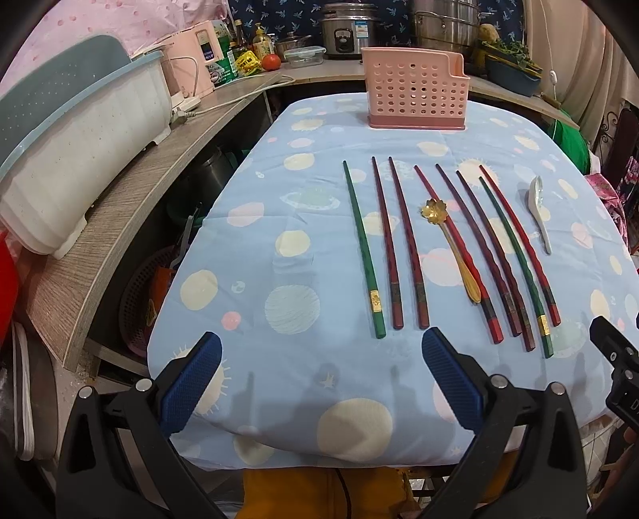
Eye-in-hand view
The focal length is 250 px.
Q: Could you estimate how far the surface at (x=312, y=221) is from the camera?
A: 10.0 inches
Q: How far does the surface at (x=471, y=235) lie from the point of view of this shot?
A: 8.4 inches
Q: What distance is the surface at (x=250, y=257) from the camera at?
A: 9.4 inches
Q: I'm trying to figure out if the surface at (x=206, y=271) or the surface at (x=403, y=407) is closer to the camera. Which?
A: the surface at (x=403, y=407)
Q: What is the direct line distance between the surface at (x=403, y=407) and the surface at (x=471, y=235)?
A: 6.9 inches
